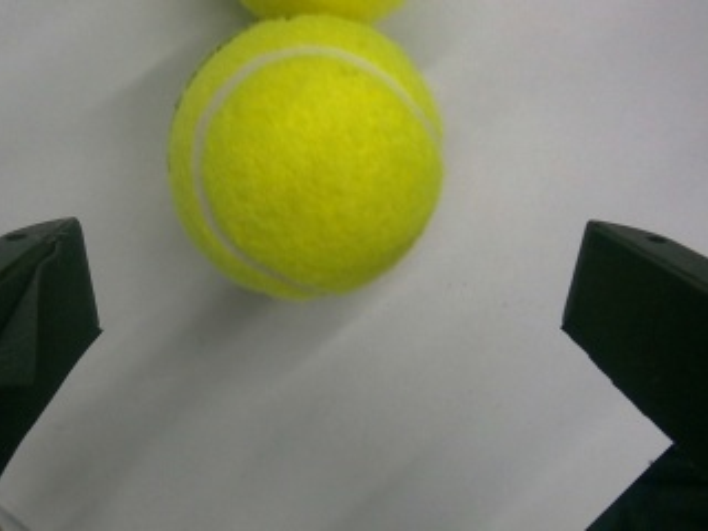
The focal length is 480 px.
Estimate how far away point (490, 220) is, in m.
0.17
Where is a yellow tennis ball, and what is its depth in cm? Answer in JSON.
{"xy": [308, 155], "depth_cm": 9.3}
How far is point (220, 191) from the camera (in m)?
0.10
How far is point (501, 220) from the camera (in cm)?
17.2
